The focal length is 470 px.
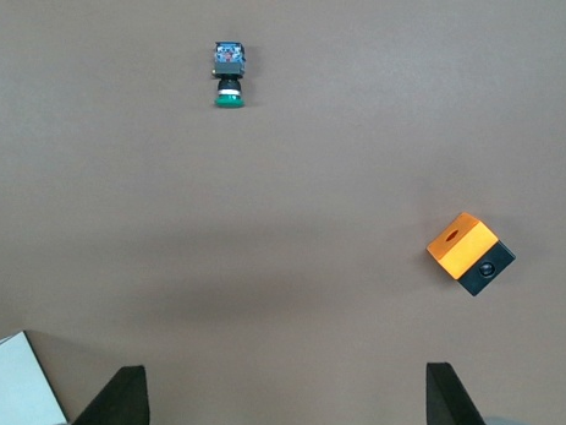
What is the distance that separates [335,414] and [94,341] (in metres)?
0.365

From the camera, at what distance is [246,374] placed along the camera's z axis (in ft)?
2.282

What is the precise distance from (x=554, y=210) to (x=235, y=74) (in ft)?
1.510

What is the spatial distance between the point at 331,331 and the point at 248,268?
147mm

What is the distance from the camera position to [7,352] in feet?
2.191

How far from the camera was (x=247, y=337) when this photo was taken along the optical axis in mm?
686

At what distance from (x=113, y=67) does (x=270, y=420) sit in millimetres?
544

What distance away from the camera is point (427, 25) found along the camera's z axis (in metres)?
0.591

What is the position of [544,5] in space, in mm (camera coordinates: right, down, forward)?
(335, -265, 570)

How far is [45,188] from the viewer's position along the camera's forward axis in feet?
2.232

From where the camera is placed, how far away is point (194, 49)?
0.628 m

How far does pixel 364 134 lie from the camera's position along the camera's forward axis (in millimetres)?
622

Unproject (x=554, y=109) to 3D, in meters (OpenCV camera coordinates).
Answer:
(0.357, -0.135, 0.590)

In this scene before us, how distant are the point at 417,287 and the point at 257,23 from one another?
0.415m

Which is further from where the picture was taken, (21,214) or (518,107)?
(21,214)

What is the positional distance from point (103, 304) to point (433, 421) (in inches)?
25.18

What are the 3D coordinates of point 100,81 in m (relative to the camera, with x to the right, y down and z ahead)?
(-0.244, -0.176, 0.648)

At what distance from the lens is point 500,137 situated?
1.979ft

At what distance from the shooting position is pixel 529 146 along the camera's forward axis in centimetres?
60.1

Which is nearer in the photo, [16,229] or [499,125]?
[499,125]
